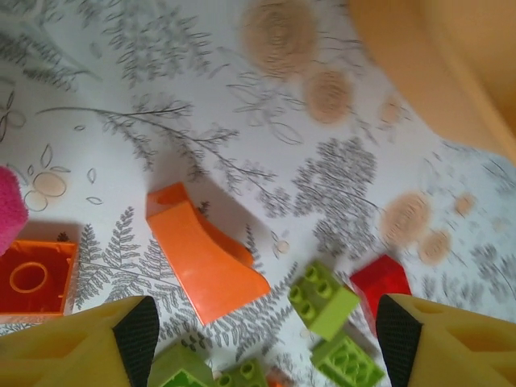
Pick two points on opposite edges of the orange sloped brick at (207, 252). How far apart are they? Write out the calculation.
True size: about 6.9 cm
Edges: (170, 185), (238, 309)
Size in the image = sqrt((238 - 170)^2 + (309 - 185)^2) = 141 px
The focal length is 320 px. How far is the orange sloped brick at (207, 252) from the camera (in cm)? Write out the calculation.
Distance = focal length * true size / size in the image = 320 * 6.9 / 141 = 15.7 cm
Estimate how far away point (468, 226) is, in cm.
24.0
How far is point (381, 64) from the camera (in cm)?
16.4
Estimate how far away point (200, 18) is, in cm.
14.0
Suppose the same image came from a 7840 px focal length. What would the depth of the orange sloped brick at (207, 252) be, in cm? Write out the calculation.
Distance = focal length * true size / size in the image = 7840 * 6.9 / 141 = 383.7 cm
